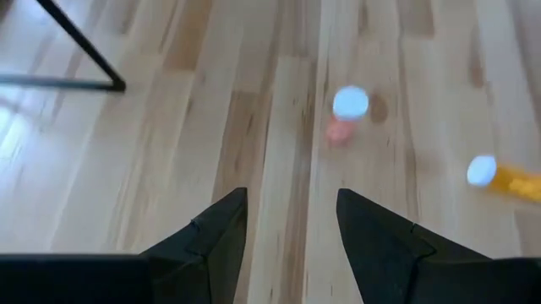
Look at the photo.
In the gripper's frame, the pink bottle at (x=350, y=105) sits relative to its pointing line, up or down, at 19 mm up.
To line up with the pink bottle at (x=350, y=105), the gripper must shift right.
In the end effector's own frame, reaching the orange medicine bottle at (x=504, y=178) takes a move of 197 mm to the right, 48 mm down and 125 mm forward.
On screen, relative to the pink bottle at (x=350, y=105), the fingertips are lower.
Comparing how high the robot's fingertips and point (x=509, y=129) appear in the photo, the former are lower.
